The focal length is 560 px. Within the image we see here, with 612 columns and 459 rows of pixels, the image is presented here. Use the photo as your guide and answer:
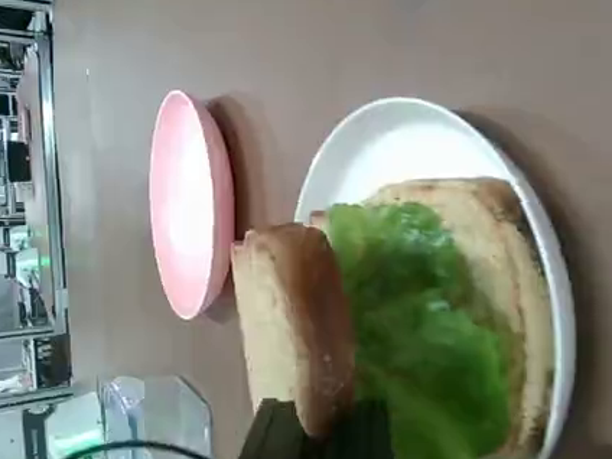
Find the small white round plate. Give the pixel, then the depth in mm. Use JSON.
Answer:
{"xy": [370, 140], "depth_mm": 263}

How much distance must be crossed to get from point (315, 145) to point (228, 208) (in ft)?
0.40

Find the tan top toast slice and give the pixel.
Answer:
(295,326)

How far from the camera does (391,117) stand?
0.24 m

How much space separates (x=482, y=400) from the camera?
17.3cm

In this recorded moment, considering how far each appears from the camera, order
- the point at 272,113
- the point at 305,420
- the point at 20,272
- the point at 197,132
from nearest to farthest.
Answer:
the point at 305,420
the point at 272,113
the point at 197,132
the point at 20,272

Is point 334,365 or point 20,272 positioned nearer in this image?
point 334,365

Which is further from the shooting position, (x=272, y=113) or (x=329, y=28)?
(x=272, y=113)

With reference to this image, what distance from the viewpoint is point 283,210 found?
14.73 inches

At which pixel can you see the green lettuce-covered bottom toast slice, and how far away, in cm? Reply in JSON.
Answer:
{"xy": [427, 337], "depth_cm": 18.6}

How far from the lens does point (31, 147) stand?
3.22 metres

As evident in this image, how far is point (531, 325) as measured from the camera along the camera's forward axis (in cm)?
16.4

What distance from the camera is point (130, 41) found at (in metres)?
0.77

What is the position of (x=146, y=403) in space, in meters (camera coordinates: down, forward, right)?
(0.164, 0.532, -0.149)

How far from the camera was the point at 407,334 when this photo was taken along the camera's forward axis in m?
0.19

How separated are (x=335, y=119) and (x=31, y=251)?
127.05 inches

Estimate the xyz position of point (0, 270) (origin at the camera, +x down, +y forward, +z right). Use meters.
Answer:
(0.224, 3.126, -1.623)

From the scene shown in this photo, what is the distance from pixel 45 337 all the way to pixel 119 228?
1.89 m

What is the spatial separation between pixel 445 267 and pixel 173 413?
422mm

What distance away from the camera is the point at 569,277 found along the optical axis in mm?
177
